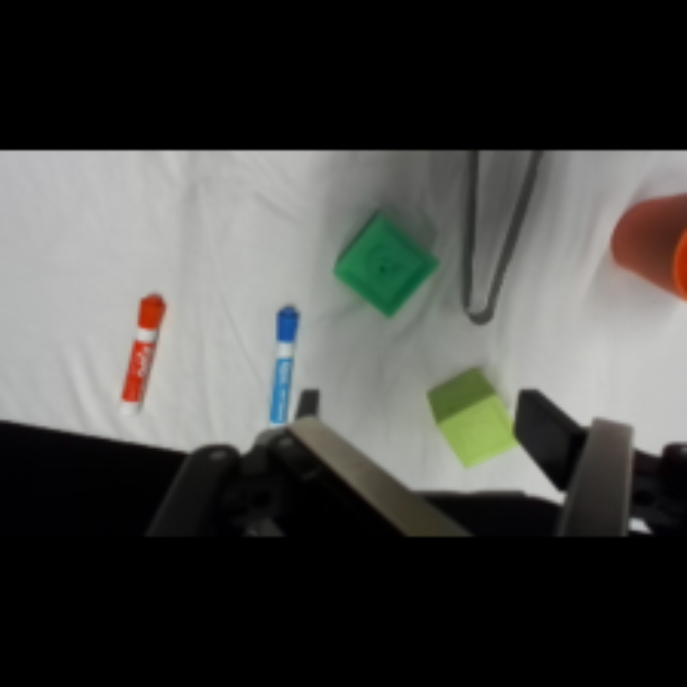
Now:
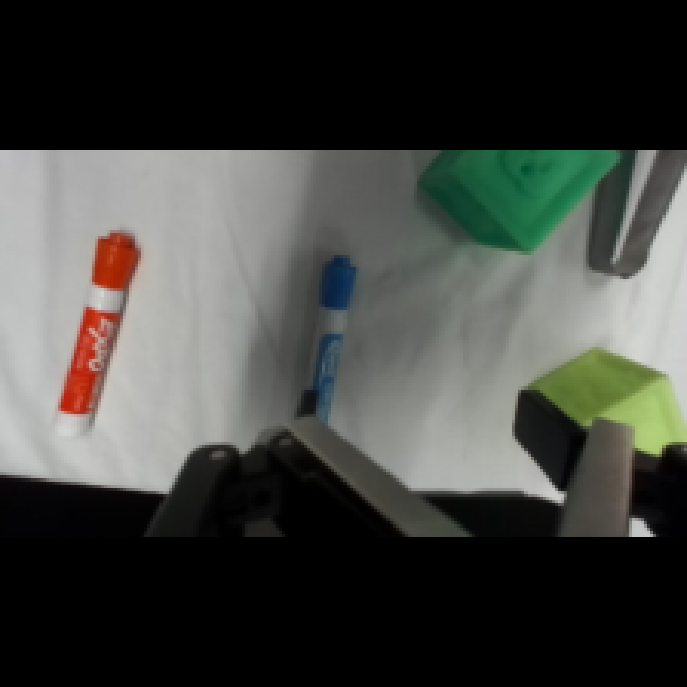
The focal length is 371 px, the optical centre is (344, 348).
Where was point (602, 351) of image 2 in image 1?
[478, 370]
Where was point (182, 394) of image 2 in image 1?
[194, 391]
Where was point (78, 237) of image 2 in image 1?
[130, 298]
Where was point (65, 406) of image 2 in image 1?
[125, 396]
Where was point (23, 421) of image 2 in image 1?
[101, 404]
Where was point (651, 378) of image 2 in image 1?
[489, 394]
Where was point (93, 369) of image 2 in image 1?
[140, 375]
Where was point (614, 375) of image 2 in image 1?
[474, 391]
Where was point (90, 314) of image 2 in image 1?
[137, 344]
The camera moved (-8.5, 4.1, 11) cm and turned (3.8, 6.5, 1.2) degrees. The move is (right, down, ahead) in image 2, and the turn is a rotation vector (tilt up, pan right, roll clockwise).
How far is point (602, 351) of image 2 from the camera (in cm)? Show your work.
Match in image 1: (478, 370)
Lens distortion: small
Without the rotation = (478, 370) rotated by (-3.8, -6.5, -1.2) degrees = (433, 391)
Parallax in x = 433 - 602 = -169 px
Pixels from centre = 433 - 344 = 89 px
Depth = (focal length · move right - pixels from centre · move ahead) / parallax = (371 · (-8.5) - 89 · 11) / (-169) = (-3153.5 - 979) / (-169) = -4132.5 / (-169) = 24.5 cm
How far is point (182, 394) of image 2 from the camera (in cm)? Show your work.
Match in image 1: (194, 391)
Lens distortion: small
Without the rotation = (194, 391) rotated by (-3.8, -6.5, -1.2) degrees = (142, 423)
Parallax in x = 142 - 182 = -40 px
Pixels from centre = 142 - 344 = -202 px
Depth = (focal length · move right - pixels from centre · move ahead) / parallax = (371 · (-8.5) - (-202) · 11) / (-40) = (-3153.5 - (-2222)) / (-40) = -931.5 / (-40) = 23.3 cm
